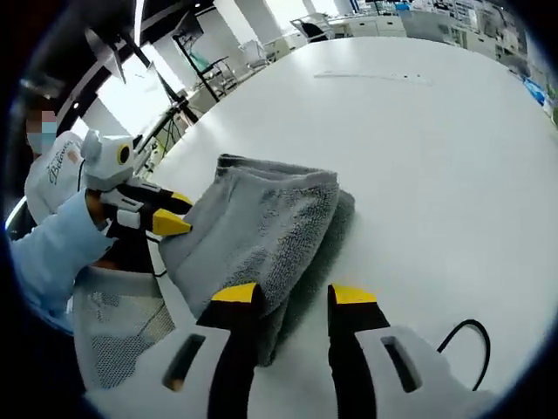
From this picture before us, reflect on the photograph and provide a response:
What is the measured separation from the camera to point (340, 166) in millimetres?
199

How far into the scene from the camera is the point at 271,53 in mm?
2926

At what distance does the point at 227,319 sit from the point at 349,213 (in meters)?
0.134

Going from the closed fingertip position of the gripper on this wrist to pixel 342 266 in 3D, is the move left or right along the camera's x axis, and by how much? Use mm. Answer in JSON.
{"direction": "right", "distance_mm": 35}

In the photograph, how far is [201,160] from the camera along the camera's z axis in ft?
1.244

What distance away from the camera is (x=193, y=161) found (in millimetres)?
396

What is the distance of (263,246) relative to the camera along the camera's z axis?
5.32 inches

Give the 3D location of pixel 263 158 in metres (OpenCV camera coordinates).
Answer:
(-0.033, -0.068, 0.269)

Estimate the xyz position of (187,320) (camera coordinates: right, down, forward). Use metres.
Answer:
(-0.128, 0.151, 0.177)

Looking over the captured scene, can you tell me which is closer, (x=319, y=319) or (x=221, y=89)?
(x=319, y=319)

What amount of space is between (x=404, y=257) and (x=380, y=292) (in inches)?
1.34

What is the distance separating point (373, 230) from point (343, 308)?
0.088 m

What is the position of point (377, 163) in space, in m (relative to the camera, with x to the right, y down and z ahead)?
(0.099, -0.043, 0.179)

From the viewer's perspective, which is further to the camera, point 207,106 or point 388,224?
point 207,106

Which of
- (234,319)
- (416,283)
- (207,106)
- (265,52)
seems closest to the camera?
(234,319)

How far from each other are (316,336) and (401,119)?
27.1 cm

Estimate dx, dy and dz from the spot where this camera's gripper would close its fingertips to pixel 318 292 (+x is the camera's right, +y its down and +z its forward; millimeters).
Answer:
(16, 18, 11)

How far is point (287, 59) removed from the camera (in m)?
0.665

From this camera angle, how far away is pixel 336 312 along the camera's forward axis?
77 mm

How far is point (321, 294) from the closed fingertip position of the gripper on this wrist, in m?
0.027

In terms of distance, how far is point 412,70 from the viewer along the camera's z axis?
0.257m

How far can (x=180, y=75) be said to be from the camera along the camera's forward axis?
2.996 metres

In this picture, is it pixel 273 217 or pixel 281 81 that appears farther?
pixel 281 81

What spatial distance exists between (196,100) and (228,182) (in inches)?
91.77

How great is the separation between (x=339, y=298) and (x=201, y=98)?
2.462 meters

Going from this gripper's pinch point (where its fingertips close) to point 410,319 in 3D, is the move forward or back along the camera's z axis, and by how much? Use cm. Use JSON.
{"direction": "back", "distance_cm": 3.3}

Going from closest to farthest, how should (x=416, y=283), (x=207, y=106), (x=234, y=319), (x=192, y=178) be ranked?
(x=234, y=319), (x=416, y=283), (x=192, y=178), (x=207, y=106)
